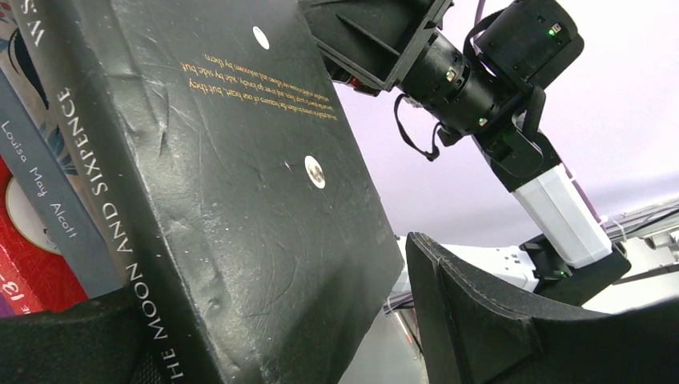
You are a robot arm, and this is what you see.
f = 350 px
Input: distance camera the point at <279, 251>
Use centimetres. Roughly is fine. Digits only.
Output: 10
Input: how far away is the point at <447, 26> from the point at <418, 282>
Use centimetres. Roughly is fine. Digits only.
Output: 63
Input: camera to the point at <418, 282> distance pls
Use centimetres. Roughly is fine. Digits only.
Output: 13
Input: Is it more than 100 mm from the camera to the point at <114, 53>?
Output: nope
